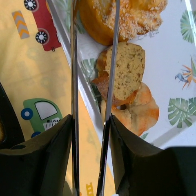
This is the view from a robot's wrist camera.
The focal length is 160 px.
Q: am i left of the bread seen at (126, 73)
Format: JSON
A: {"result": true}
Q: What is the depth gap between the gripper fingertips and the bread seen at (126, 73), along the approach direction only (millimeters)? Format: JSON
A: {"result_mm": 113}
